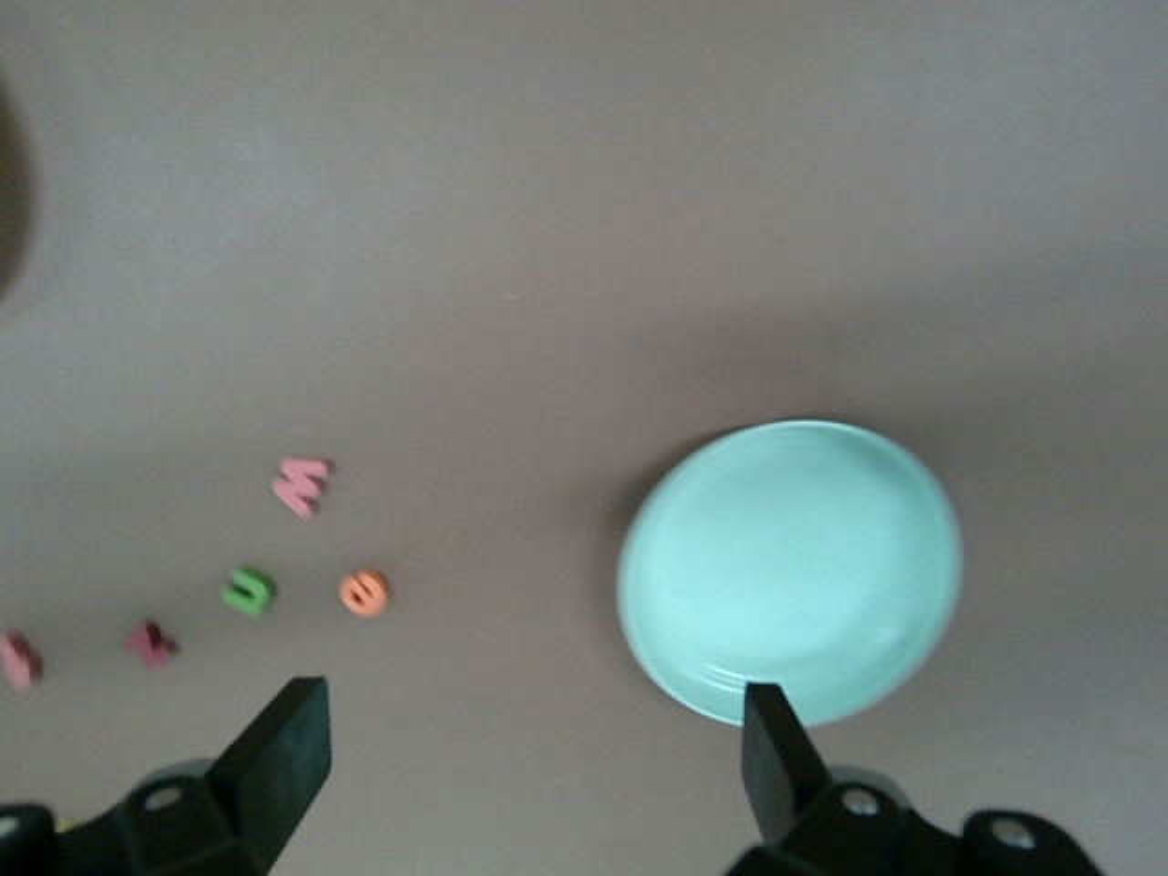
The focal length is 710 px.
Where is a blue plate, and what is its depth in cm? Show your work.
Position in the image: (792, 557)
Endpoints: (619, 572), (959, 572)
Size in pixels = 959 - 619 = 340 px
Actual size ≈ 20.1 cm
Distance = focal length × actual size / size in pixels = 710 × 20.1 / 340 = 42.0 cm
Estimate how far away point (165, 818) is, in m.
0.10
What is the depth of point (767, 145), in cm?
37.2
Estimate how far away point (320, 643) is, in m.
0.44
